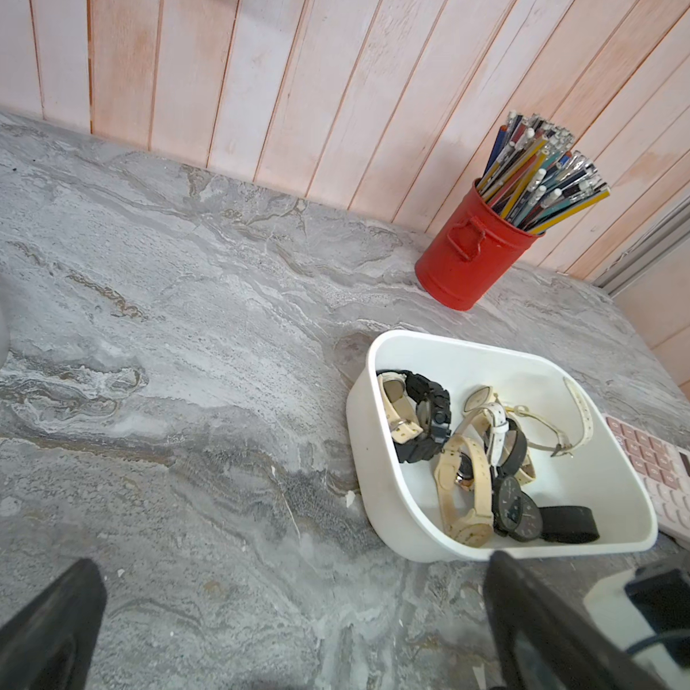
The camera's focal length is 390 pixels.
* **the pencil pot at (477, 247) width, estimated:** 10.9 cm
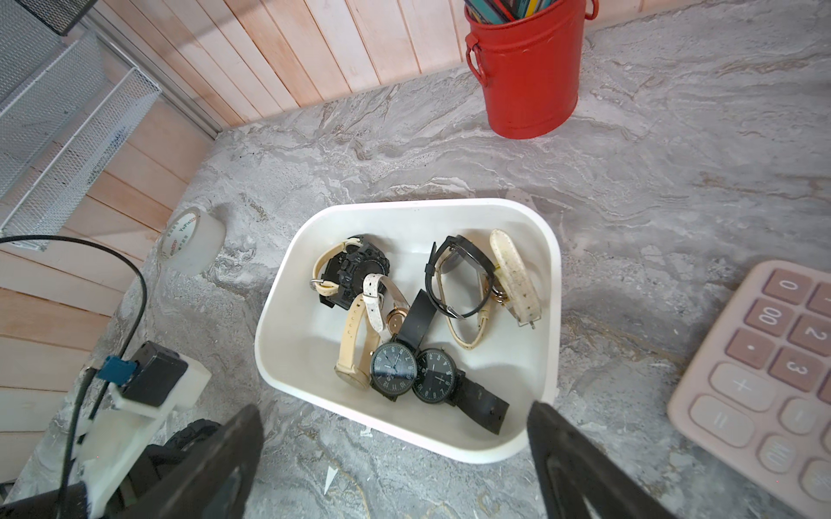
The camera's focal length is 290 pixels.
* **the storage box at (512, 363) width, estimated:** 17.0 cm
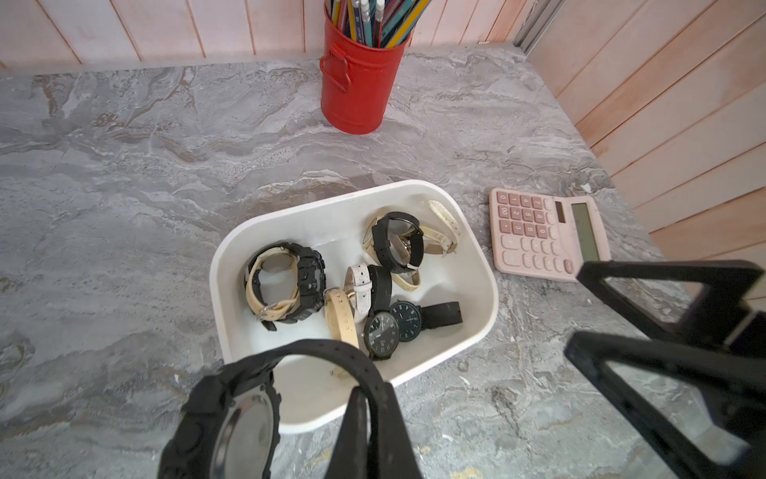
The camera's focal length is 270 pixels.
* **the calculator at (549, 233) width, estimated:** 15.2 cm
